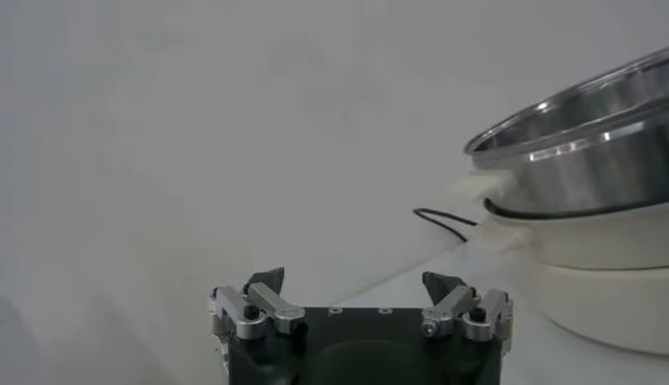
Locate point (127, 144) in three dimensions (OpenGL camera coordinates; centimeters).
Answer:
(-36.7, 9.4, -60.6)

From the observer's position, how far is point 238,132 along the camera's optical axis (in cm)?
62.8

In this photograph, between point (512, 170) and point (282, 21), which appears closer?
point (512, 170)

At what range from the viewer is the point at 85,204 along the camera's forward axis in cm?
60.7

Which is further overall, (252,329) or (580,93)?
(580,93)

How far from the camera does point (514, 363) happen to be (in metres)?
0.357

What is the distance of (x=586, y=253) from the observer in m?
0.293

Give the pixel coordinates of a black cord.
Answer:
(427, 211)

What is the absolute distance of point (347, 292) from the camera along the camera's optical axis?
68.6 centimetres

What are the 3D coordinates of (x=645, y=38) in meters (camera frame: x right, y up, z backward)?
(0.632, 0.324, -0.697)

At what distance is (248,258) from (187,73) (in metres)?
0.351

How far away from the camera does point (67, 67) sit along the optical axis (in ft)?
1.907

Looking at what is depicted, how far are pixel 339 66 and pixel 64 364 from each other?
743mm

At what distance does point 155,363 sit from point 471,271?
610mm

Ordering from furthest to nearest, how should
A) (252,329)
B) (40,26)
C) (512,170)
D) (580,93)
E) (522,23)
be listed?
(522,23), (40,26), (580,93), (512,170), (252,329)

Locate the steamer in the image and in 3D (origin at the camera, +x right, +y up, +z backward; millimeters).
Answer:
(585, 136), at (192, 47, -260)

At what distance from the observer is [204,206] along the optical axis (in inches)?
24.98

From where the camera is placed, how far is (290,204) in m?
0.654

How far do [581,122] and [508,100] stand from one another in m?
0.246
